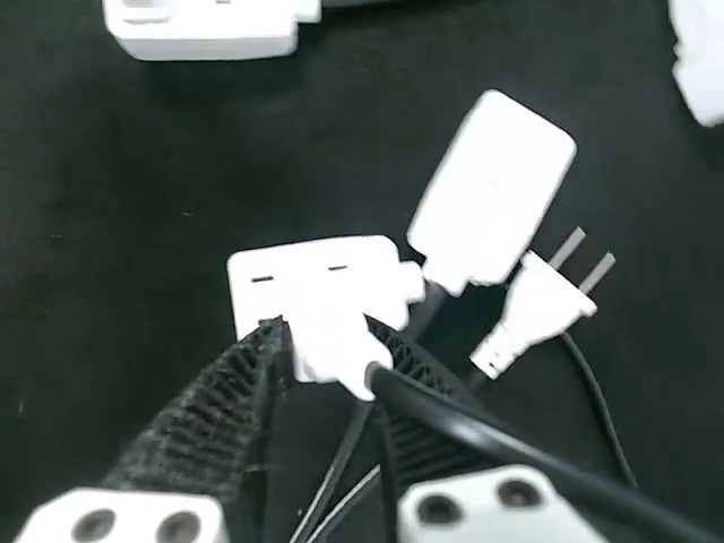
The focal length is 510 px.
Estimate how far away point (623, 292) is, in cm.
16.6
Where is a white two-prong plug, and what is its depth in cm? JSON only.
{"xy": [330, 337], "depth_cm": 12.2}
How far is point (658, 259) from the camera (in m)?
0.165
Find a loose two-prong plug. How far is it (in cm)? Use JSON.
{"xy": [545, 299], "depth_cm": 14.8}
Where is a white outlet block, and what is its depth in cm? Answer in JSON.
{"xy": [307, 275], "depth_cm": 13.4}
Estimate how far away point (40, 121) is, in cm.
14.8
